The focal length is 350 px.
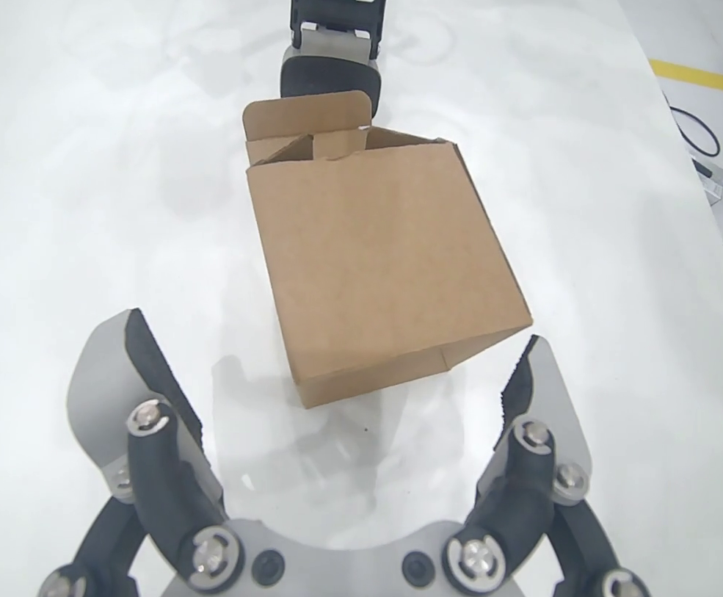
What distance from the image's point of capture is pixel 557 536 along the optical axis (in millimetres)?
75

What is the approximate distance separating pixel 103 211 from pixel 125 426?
181 millimetres

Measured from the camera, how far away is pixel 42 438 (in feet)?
0.490

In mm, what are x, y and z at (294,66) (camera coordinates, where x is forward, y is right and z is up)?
(201, -38, 131)

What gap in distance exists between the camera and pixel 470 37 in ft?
1.020

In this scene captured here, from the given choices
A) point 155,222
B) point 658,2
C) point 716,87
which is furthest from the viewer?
point 658,2

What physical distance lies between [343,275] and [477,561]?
8.5 centimetres

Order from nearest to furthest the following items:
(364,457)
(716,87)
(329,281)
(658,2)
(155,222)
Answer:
(329,281)
(364,457)
(155,222)
(716,87)
(658,2)

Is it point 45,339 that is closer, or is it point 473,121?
point 45,339

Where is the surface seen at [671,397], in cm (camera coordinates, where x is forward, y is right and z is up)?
(20.4, 18.6, -5.9)

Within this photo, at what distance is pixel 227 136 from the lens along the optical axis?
0.232 meters

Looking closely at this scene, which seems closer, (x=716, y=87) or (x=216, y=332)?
(x=216, y=332)

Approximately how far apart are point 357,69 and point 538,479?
21.9 cm

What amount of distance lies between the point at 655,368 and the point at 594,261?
7.6cm

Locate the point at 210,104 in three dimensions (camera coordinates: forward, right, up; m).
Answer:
(0.241, -0.104, 0.134)

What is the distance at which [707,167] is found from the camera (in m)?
1.075

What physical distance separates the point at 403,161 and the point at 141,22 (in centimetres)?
27.7

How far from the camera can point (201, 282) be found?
0.191 m

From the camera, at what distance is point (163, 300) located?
0.184 m

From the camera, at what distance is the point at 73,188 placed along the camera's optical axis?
20.3cm

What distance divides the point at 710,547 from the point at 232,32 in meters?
0.458

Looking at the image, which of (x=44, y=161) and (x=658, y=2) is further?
(x=658, y=2)

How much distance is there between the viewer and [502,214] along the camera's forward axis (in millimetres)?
240
